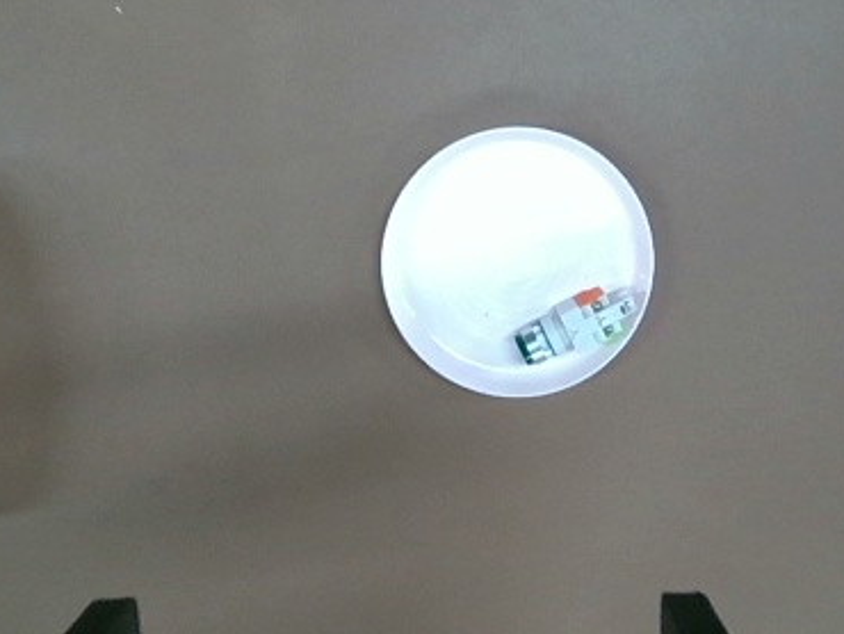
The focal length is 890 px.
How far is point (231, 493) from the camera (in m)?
0.642
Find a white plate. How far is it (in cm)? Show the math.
Location: (516, 220)
Endpoints: (382, 262), (653, 262)
Apparent size = 653 - 382 = 271 px
Physical size ≈ 18.4 cm
Distance = focal length * physical size / apparent size = 890 * 18.4 / 271 = 60.4 cm
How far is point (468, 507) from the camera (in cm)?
64.0
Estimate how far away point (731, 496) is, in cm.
63.5
